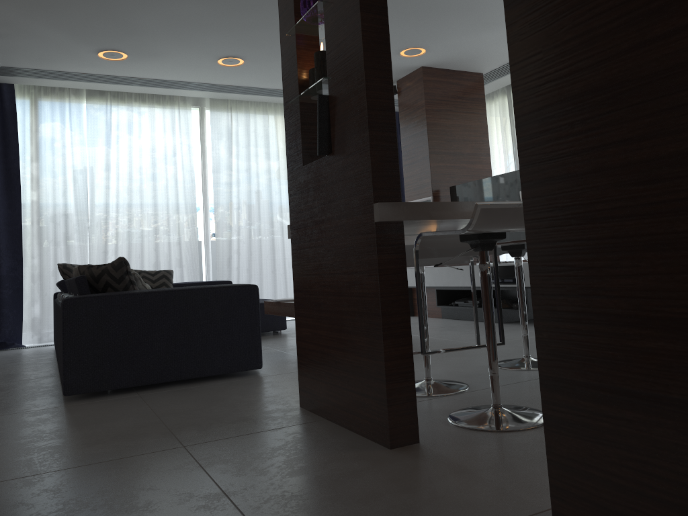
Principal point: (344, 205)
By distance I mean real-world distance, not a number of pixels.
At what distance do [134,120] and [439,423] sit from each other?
5354mm

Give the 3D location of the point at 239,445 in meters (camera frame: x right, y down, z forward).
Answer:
(-0.35, 0.80, 1.97)

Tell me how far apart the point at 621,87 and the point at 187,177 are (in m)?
5.97

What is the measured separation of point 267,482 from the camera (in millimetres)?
1606

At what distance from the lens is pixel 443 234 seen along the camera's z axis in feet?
6.80

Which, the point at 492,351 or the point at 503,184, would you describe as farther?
the point at 503,184

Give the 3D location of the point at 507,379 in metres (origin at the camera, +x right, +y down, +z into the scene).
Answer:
(0.75, 0.81, 2.73)

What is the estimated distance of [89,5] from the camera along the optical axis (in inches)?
169

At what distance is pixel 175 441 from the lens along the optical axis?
2065mm

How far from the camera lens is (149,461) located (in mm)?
1849

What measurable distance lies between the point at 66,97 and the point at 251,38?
92.8 inches

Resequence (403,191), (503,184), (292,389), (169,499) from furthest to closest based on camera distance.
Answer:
(403,191), (503,184), (292,389), (169,499)

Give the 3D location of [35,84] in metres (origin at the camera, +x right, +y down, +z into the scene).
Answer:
(-3.05, -1.20, 5.88)

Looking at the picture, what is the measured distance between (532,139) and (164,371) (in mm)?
2442

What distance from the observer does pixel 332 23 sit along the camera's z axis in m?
2.15

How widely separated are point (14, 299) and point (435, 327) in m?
3.97

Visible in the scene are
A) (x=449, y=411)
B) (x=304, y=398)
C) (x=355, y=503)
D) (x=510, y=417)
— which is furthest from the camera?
(x=304, y=398)

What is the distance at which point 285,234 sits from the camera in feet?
23.0

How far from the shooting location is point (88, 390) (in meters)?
2.90

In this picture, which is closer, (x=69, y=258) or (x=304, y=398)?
(x=304, y=398)

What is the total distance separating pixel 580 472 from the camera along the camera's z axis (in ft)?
3.84

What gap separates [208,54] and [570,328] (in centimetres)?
480
